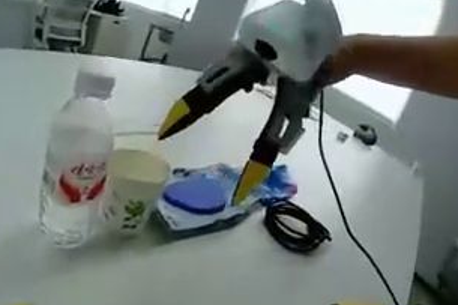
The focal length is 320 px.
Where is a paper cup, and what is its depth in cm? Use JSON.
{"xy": [138, 175], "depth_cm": 32.9}
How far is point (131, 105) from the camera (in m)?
0.727
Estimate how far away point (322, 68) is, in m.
0.266
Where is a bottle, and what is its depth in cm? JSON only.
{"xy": [81, 128], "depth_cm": 24.1}
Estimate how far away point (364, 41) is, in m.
0.282
